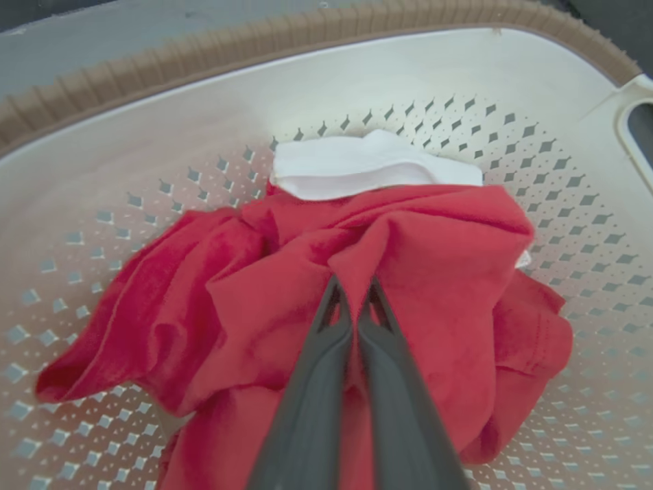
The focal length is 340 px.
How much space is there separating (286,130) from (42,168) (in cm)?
8.7

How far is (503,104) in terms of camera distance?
6.09 inches

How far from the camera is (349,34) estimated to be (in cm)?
12.4

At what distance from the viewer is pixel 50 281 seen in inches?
5.93

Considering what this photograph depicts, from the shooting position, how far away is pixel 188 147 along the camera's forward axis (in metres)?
0.136

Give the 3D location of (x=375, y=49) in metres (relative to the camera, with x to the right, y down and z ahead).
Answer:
(0.019, -0.078, 0.130)

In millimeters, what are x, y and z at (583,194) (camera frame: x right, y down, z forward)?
(122, -24, 147)

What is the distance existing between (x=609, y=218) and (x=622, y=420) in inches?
3.67

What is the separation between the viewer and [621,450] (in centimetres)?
13.3

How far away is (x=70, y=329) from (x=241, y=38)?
153 mm

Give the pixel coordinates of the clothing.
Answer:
(230,313)

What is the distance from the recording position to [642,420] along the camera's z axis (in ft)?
0.436

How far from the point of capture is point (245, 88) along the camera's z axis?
0.124 m

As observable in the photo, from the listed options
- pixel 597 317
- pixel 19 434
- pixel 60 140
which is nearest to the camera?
pixel 60 140

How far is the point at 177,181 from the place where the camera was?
15.0cm

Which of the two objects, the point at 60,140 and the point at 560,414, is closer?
the point at 60,140

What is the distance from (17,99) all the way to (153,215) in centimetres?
7.3

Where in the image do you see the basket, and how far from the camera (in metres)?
(539, 86), 0.141 metres

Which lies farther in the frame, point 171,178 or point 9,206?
point 171,178
